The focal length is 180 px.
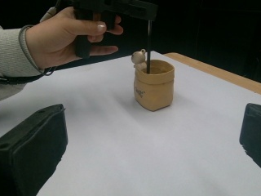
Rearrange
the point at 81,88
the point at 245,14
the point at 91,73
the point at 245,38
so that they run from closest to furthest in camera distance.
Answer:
the point at 81,88, the point at 91,73, the point at 245,14, the point at 245,38

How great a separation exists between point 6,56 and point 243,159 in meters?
0.360

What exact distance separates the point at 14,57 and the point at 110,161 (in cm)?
20.4

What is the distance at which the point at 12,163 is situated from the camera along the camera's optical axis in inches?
2.16

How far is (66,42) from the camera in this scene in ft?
0.886

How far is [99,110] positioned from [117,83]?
0.118 m

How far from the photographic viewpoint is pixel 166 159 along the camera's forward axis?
0.791ft

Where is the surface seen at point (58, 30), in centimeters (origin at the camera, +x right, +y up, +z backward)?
(-10.4, 9.7, -25.8)

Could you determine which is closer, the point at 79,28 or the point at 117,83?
the point at 79,28

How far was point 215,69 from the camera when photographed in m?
0.544

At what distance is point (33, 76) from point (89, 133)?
0.434 ft

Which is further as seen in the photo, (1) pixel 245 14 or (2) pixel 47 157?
(1) pixel 245 14

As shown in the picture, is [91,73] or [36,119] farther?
[91,73]

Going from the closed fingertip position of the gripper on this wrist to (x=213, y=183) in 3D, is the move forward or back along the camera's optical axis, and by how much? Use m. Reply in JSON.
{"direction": "forward", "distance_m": 0.094}

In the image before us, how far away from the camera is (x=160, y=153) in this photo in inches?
9.89

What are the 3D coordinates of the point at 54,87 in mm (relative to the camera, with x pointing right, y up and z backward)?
(-191, 26, -451)

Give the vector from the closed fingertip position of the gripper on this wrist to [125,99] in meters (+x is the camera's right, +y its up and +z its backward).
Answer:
(-0.022, 0.002, -0.269)

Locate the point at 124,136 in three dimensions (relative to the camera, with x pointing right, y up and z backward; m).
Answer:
(-0.009, -0.062, -0.284)

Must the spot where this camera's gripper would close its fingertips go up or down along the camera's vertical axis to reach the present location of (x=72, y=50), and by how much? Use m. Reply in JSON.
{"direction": "up", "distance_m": 0.086}

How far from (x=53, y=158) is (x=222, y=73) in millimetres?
538

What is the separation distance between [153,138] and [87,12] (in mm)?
217

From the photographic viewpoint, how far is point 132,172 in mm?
226

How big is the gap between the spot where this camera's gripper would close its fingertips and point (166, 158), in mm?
156

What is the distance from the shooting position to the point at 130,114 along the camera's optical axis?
33.5 centimetres

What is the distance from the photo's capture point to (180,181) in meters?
0.212

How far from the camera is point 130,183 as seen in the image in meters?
0.213

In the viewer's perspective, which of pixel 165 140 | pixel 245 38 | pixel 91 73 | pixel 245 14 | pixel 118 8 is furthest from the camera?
pixel 245 38
